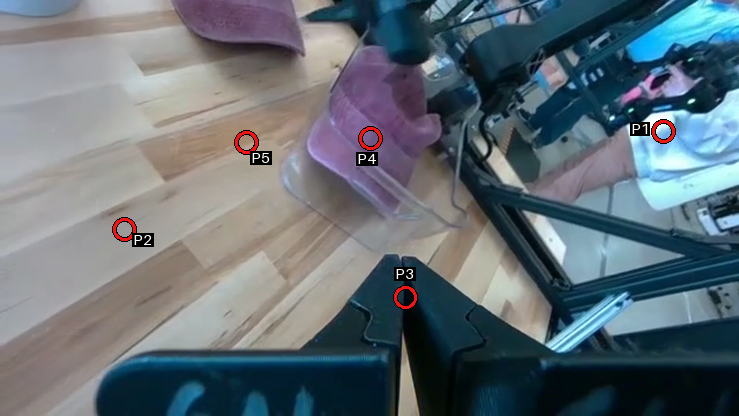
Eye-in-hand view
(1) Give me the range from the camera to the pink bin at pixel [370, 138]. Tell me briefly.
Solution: Estimated at 36.5cm.
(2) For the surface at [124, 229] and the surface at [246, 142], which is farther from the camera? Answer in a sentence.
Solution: The surface at [246, 142] is farther.
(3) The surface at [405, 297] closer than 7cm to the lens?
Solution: Nope.
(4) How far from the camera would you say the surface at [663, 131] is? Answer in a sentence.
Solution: The surface at [663, 131] sits about 164.3cm away.
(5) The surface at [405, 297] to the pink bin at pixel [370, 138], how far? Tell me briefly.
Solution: Just about 29.3cm.
